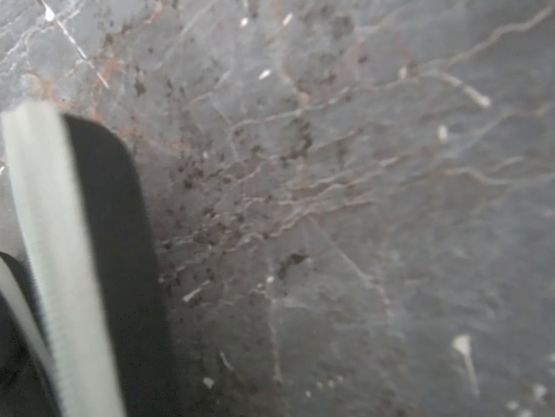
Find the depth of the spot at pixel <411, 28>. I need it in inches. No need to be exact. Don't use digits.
Three inches.
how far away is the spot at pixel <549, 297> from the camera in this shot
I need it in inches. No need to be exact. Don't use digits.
Three inches.
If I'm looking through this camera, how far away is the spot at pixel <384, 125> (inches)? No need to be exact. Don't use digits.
Three inches.
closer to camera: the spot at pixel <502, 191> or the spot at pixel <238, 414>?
The spot at pixel <502, 191>.
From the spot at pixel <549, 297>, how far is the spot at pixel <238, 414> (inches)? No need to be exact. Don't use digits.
Three inches.
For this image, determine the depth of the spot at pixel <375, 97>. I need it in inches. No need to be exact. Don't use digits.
Three inches.
